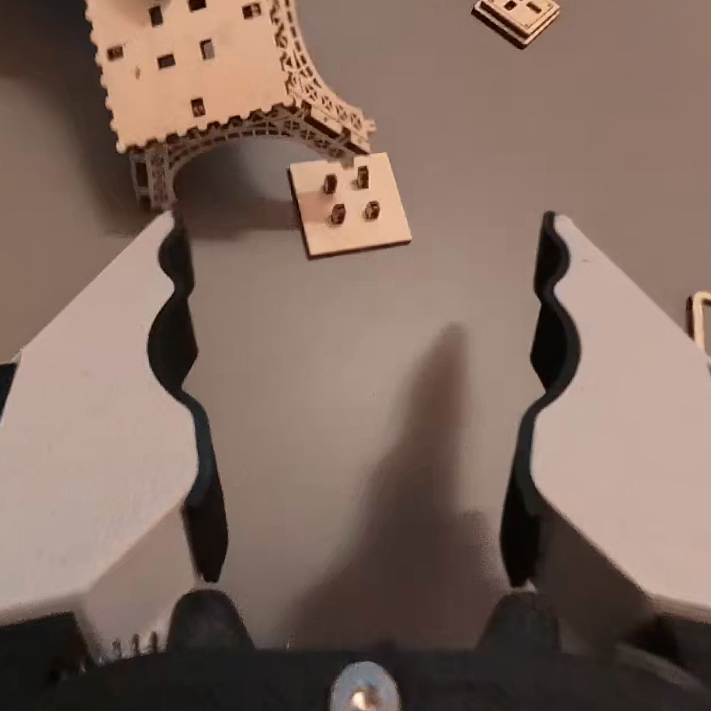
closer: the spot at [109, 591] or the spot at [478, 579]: spot at [109, 591]
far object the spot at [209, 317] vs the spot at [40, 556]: spot at [209, 317]
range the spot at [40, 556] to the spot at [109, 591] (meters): 0.008
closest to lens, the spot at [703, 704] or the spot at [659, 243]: spot at [703, 704]
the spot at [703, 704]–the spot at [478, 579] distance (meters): 0.115
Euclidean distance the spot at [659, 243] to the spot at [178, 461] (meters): 0.183
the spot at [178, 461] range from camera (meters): 0.077
